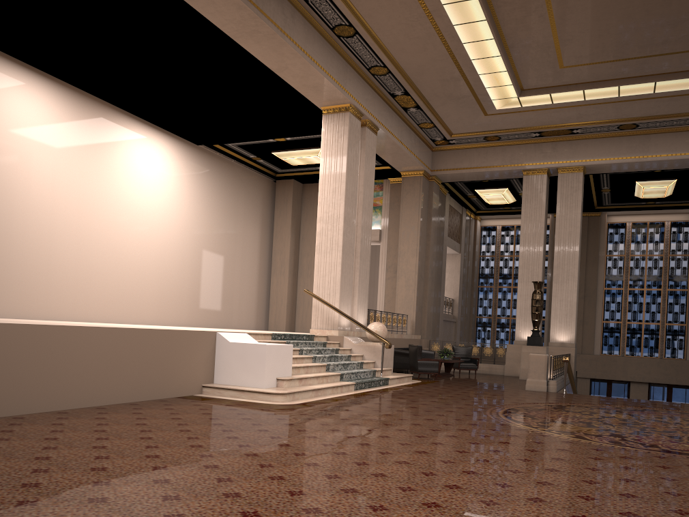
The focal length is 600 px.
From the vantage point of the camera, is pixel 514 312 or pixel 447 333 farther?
pixel 514 312

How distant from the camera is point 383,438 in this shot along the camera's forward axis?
5.96 meters

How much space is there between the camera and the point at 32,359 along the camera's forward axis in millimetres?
6392

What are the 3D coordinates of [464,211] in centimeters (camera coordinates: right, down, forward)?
(484, -189, 2469)

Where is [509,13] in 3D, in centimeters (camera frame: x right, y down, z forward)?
(322, -474, 1236)

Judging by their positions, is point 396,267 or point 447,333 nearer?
point 396,267

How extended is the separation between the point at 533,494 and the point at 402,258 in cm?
1556

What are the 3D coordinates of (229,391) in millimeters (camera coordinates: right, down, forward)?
(-1712, 1969, 8785)

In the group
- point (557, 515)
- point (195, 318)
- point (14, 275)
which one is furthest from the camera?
point (195, 318)

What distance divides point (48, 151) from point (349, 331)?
784cm

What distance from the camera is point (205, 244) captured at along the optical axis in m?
18.5

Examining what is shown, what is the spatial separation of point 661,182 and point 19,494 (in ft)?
67.9

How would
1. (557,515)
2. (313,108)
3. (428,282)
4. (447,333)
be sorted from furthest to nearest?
(447,333) > (428,282) > (313,108) > (557,515)

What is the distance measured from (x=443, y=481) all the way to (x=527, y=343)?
1330 centimetres

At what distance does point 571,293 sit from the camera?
17.9m

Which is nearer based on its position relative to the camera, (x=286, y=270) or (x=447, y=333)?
(x=286, y=270)

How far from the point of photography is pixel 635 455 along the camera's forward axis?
5712 mm

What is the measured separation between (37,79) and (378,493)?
12.9m

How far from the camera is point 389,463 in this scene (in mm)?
4787

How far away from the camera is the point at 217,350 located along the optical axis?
366 inches

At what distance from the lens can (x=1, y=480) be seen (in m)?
3.69

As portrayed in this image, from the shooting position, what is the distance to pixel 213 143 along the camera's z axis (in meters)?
18.0

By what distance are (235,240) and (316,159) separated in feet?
12.3
